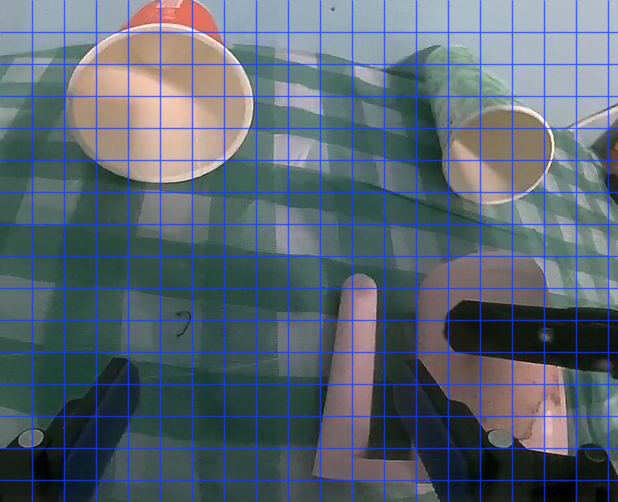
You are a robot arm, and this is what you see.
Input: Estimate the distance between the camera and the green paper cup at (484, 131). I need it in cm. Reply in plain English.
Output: Depth: 25.7 cm.
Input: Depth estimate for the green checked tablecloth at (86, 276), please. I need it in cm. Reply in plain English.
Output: Approximately 14.7 cm.
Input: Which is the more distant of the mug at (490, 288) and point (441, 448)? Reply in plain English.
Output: The mug at (490, 288).
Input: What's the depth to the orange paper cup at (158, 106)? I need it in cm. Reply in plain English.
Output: Looks like 18.5 cm.
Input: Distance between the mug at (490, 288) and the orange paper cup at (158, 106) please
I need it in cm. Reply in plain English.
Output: ~19.4 cm
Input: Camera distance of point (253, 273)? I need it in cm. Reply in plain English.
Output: It's about 17.6 cm away.
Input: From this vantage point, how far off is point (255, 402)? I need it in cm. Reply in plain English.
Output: I'd estimate 14.7 cm.
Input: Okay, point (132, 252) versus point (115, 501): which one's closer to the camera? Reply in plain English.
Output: That would be point (115, 501).
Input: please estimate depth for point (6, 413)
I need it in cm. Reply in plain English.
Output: Close to 10.6 cm.
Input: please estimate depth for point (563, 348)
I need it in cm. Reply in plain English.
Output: About 9.0 cm from the camera.
